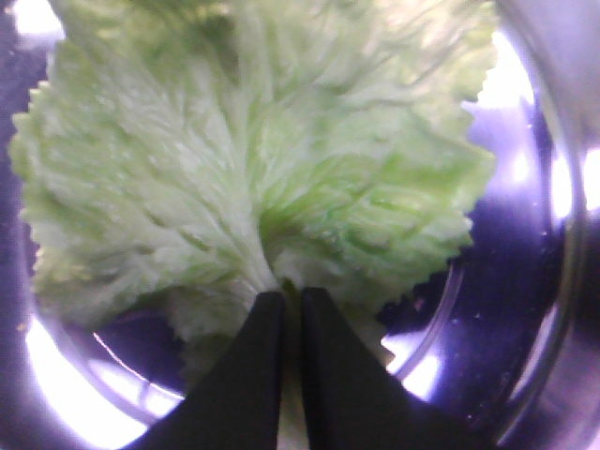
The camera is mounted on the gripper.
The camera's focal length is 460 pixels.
larger camera distance point (460, 405) or point (267, 299) ... Point (460, 405).
point (244, 319) z-depth ... 12.7 centimeters.
depth at point (93, 236) ... 11.8 centimeters.
measured depth of point (505, 409) ... 13.2 centimeters.
